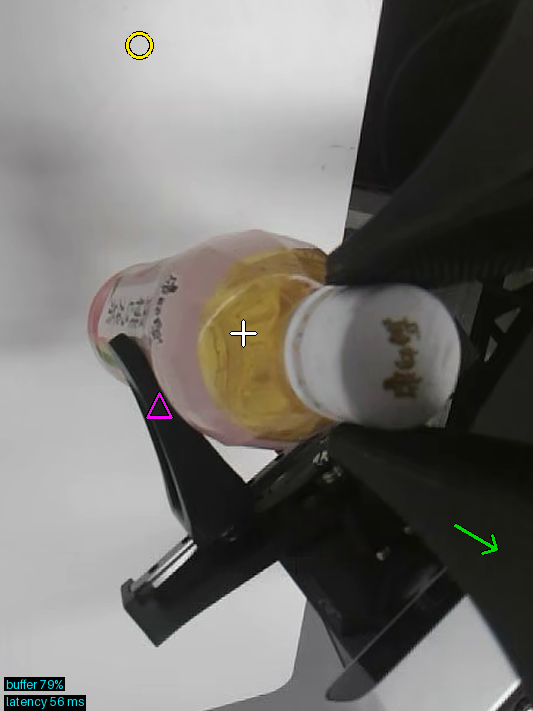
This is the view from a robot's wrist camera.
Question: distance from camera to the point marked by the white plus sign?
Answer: roughly 13.0 centimeters

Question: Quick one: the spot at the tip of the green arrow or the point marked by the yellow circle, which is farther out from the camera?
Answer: the point marked by the yellow circle

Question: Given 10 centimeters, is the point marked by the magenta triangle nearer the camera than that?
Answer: no

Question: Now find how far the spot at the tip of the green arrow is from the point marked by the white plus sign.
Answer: roughly 7.6 centimeters

